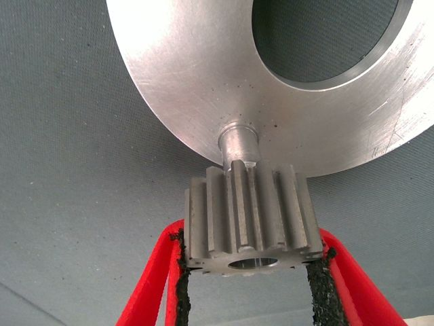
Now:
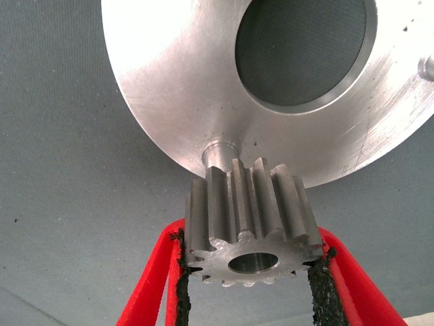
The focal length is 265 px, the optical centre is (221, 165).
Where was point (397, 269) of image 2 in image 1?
[396, 267]
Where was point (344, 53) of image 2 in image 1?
[376, 17]
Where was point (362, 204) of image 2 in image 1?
[371, 191]
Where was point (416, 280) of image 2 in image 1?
[413, 280]
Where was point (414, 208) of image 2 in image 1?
[423, 201]
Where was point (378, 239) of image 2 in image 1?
[382, 232]
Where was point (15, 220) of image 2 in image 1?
out of view
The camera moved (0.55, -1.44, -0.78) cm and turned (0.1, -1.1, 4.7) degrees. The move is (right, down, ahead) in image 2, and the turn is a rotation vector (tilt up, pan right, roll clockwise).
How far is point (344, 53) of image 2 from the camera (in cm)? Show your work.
In image 1: (376, 17)
Lens distortion: small
Corrected for the turn = (376, 17) rotated by (-0.1, 1.1, -4.7) degrees = (370, 3)
Disparity in y = 3 − 53 = -50 px
Pixels from centre = 3 − 165 = -162 px
Depth = (focal length × move down − pixels from centre × move ahead) / disparity = (265 × (-1.44) − (-162) × (-0.78)) / (-50) = (-381.6 − 126.36) / (-50) = -507.96 / (-50) = 10.2 cm
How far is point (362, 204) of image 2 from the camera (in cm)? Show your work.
In image 1: (371, 191)
Lens distortion: small
Corrected for the turn = (371, 191) rotated by (-0.1, 1.1, -4.7) degrees = (379, 179)
Disparity in y = 179 − 204 = -25 px
Pixels from centre = 179 − 165 = 14 px
Depth = (focal length × move down − pixels from centre × move ahead) / disparity = (265 × (-1.44) − 14 × (-0.78)) / (-25) = (-381.6 − (-10.92)) / (-25) = -370.68 / (-25) = 14.8 cm
